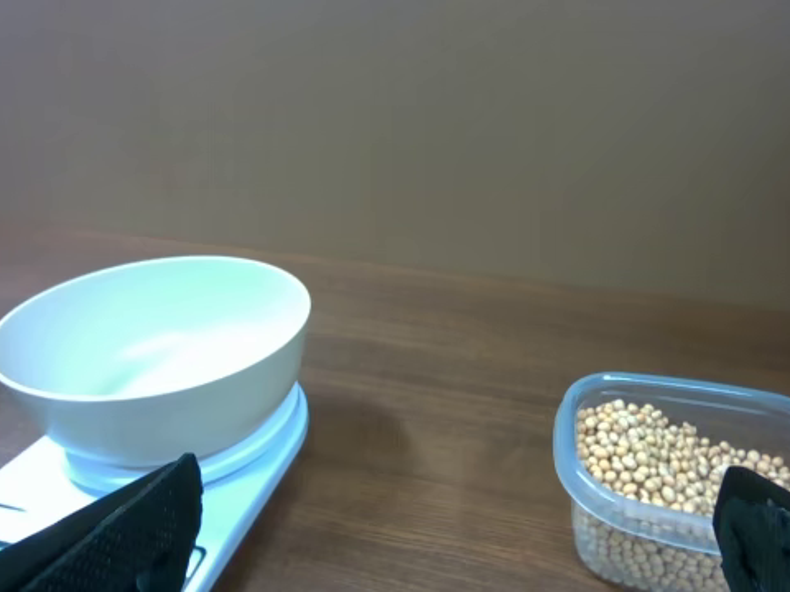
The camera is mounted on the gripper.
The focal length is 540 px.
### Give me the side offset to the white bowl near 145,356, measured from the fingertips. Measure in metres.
Left by 0.22 metres

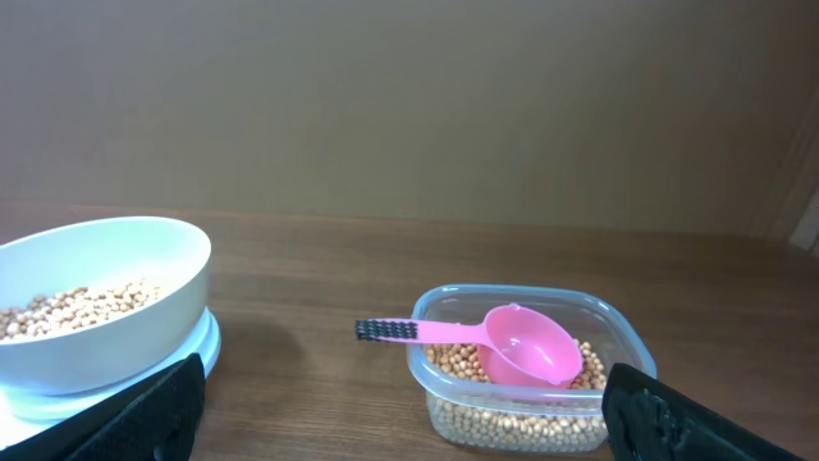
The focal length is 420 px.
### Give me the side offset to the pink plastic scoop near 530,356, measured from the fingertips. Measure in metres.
Right by 0.10 metres

